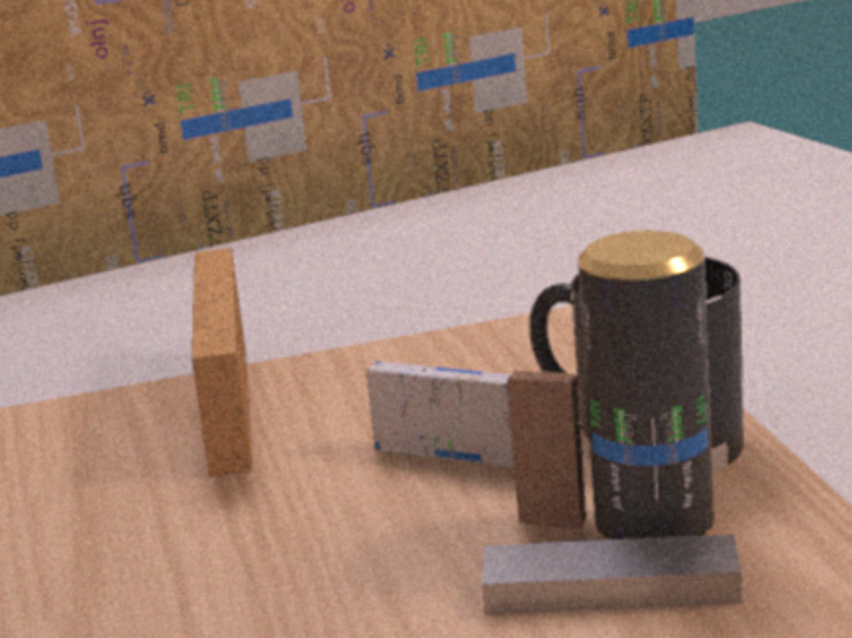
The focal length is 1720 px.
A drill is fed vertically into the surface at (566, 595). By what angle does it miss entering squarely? 90°
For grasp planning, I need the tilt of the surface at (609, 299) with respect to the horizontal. 90°
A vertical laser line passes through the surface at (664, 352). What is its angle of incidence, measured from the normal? 90°
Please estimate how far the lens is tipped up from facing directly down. 69°
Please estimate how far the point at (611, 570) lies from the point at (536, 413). 8.6 cm
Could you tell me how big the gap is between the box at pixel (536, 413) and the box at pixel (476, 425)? 4.5 cm
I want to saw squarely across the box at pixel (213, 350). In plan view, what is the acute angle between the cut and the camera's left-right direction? 5°
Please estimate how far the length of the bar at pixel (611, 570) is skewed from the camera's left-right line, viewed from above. 4°
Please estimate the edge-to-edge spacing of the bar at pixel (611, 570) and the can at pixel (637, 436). 0.8 cm
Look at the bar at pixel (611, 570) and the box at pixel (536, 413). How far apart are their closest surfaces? 3.8 cm
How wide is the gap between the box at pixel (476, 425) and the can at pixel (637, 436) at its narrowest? 6.2 cm
